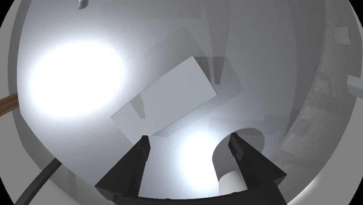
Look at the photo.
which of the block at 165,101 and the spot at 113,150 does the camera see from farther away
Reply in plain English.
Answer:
The spot at 113,150 is more distant.
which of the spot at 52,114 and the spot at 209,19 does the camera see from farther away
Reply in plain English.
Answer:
The spot at 52,114 is more distant.
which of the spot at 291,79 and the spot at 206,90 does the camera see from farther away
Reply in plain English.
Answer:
The spot at 291,79 is more distant.
